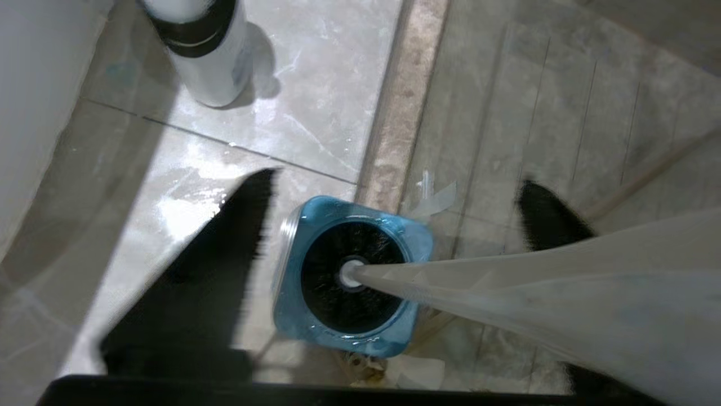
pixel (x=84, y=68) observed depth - 359 mm
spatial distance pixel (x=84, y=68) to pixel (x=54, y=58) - 38 mm
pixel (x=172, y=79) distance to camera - 380 mm
